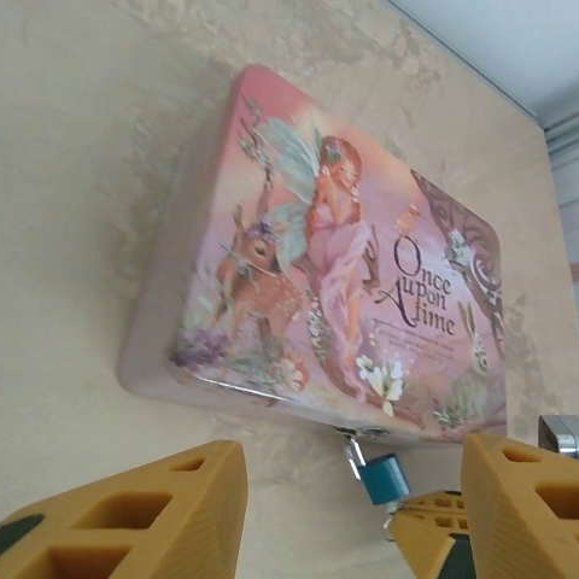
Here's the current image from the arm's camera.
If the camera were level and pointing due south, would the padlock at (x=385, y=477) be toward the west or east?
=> West.
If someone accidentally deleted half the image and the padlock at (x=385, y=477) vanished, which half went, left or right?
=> Right.
